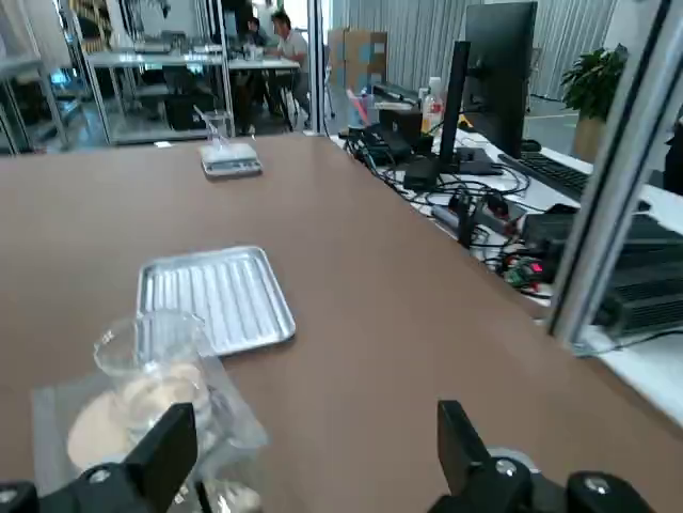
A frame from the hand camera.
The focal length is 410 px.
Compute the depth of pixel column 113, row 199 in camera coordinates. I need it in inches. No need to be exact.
37 in
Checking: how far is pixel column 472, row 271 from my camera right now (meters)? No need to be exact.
0.69 m
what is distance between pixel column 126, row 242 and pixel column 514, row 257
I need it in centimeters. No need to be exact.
70 cm
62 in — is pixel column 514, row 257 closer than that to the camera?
yes
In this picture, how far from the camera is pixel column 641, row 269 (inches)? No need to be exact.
24 in
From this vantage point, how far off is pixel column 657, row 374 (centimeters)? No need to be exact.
51 cm
